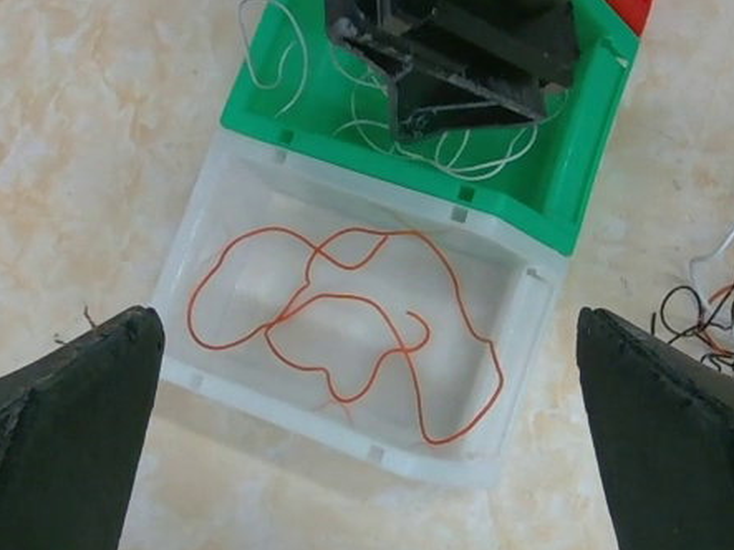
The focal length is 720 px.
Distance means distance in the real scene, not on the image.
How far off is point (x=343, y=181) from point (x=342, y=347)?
10.6 centimeters.
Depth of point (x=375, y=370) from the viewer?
39.1 centimeters.
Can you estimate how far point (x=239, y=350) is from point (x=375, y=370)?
7.4 centimeters.
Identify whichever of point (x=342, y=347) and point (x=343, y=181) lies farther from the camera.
Point (x=342, y=347).
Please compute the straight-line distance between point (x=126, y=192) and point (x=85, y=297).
6.7 centimeters.
